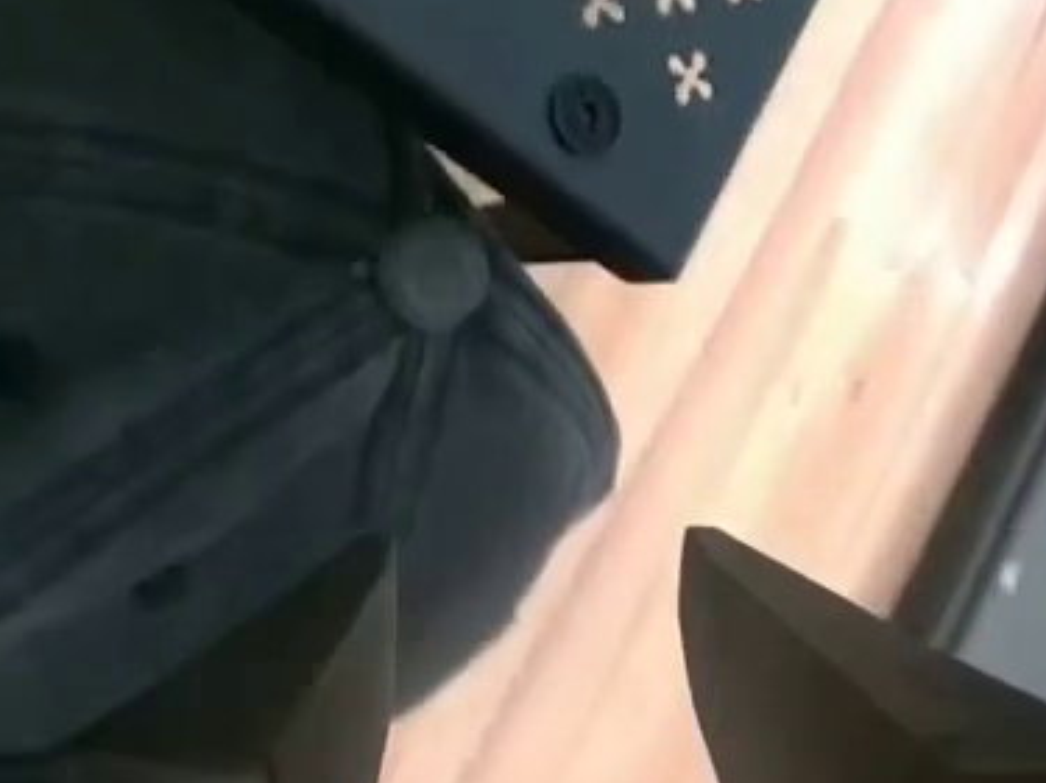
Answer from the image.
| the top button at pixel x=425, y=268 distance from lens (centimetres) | 14 |
